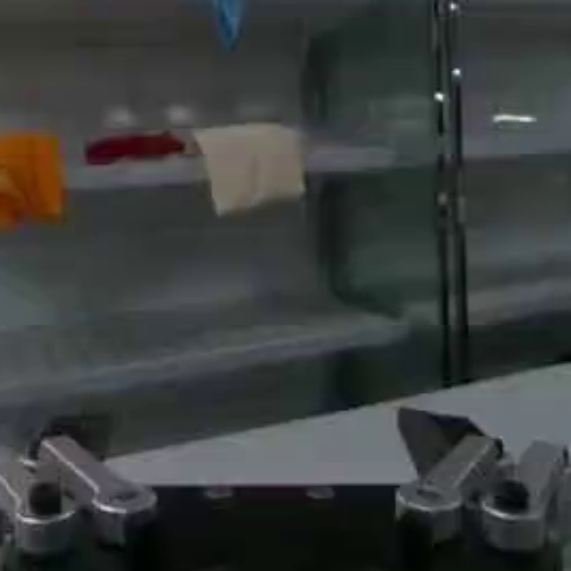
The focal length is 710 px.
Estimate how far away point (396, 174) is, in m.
1.481
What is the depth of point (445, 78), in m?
1.327
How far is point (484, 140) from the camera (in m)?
1.489
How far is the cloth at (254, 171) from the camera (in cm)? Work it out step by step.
Actual size ≈ 15.2 cm
Edge pixels: (245, 125), (261, 204)
Apparent size = sqrt((261 - 245)^2 + (204 - 125)^2) = 81 px
Depth = focal length * actual size / apparent size = 710 * 15.2 / 81 = 133.2 cm
